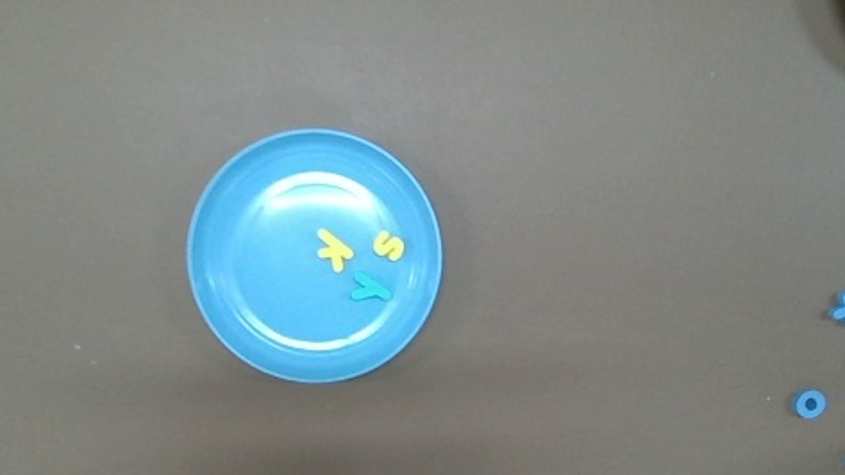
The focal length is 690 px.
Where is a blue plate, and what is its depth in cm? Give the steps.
Position in the image: (259, 275)
Edge pixels: (186, 257), (443, 257)
Size in the image = 443 − 186 = 257 px
Actual size ≈ 19.9 cm
Depth = focal length × actual size / size in the image = 690 × 19.9 / 257 = 53.4 cm
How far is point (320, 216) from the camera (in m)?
0.552
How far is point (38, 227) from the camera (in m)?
0.552
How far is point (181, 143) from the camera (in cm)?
54.7
